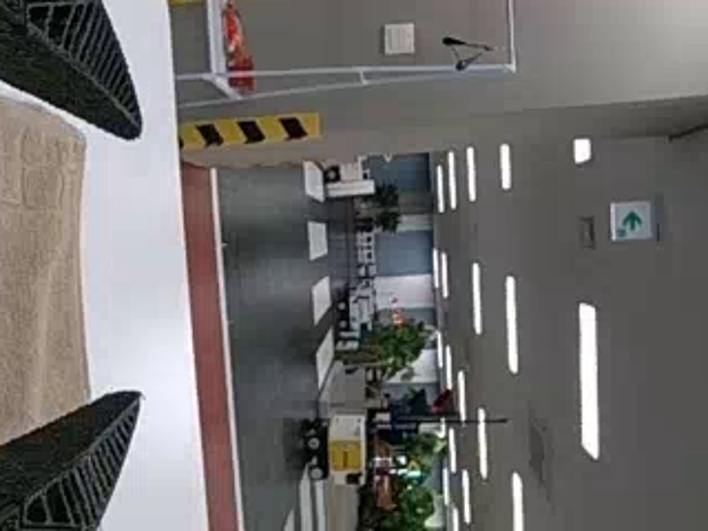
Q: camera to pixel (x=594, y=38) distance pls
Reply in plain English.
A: It's 1.94 metres away.
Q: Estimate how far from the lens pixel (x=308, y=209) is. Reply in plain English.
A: About 6.81 metres from the camera.
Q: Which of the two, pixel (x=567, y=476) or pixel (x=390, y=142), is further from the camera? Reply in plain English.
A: Looks like pixel (x=567, y=476).
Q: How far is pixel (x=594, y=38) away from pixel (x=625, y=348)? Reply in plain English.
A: About 2.29 metres, straight-line.
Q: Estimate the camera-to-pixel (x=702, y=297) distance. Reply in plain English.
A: I'd say 2.56 metres.
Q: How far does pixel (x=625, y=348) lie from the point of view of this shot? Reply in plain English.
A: Roughly 3.41 metres.
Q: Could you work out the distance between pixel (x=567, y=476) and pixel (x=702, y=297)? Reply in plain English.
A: 2.81 metres or so.
